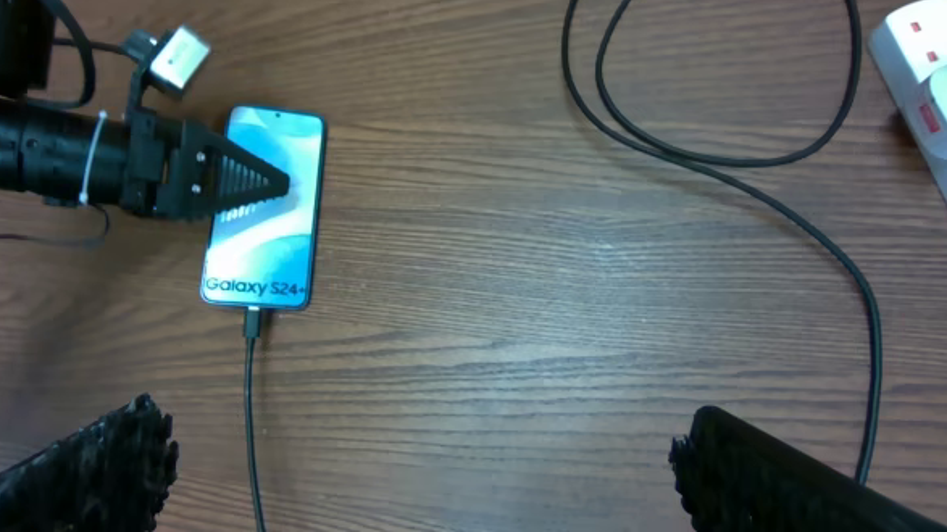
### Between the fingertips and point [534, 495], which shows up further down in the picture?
point [534, 495]

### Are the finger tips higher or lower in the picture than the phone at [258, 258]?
lower

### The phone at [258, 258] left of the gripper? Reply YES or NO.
YES

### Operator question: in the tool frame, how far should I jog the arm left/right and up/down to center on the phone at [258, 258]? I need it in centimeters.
13.5 cm left, 10.5 cm down

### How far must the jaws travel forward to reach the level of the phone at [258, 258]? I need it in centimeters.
about 27.8 cm

